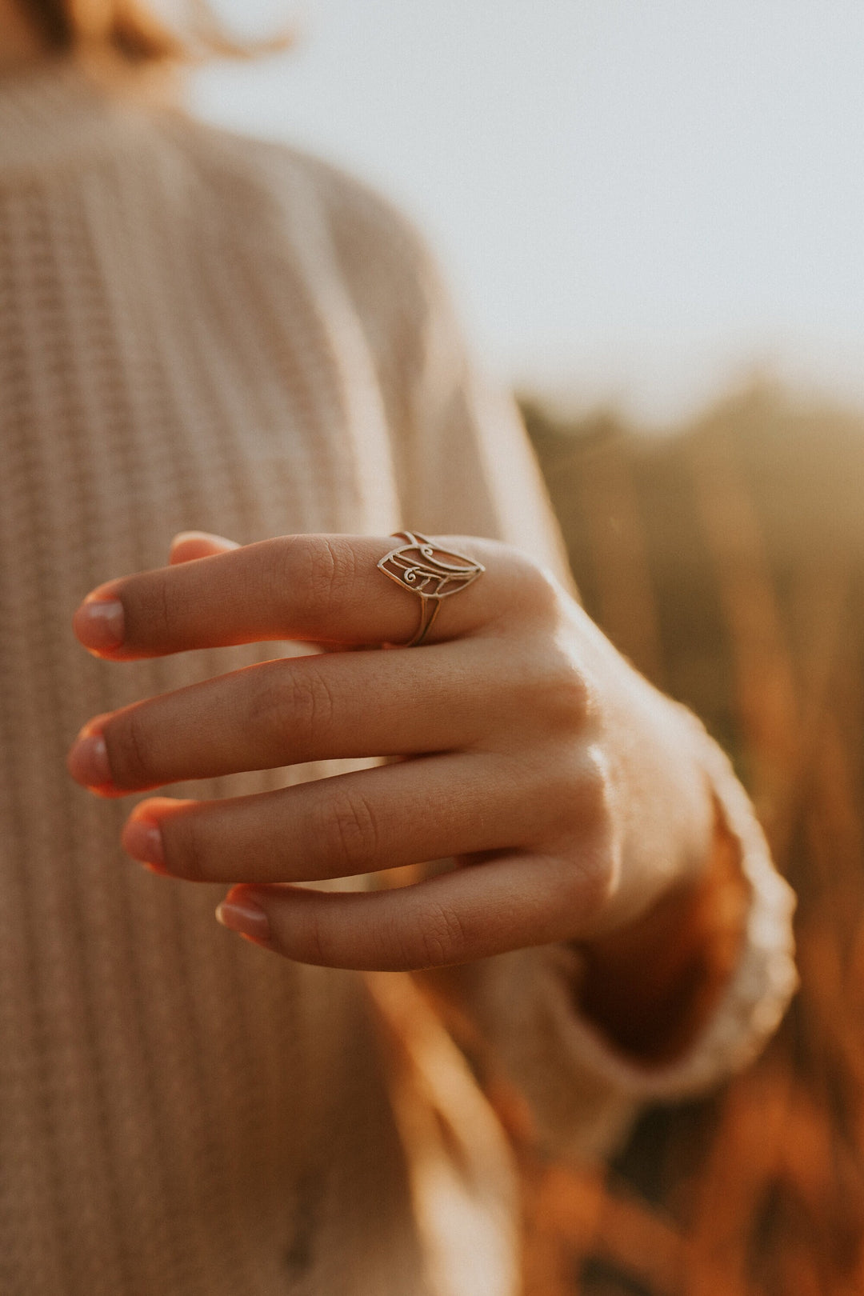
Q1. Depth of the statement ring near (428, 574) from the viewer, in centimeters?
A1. 17.0 cm.

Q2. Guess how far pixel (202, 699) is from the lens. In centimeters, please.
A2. 16.8 cm.

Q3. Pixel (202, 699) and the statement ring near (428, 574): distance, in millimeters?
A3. 47 mm.

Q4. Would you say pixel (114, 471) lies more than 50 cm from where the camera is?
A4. No.

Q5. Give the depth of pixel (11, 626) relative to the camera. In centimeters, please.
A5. 24.6 cm.

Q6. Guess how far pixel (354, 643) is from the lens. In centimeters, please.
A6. 17.6 cm.

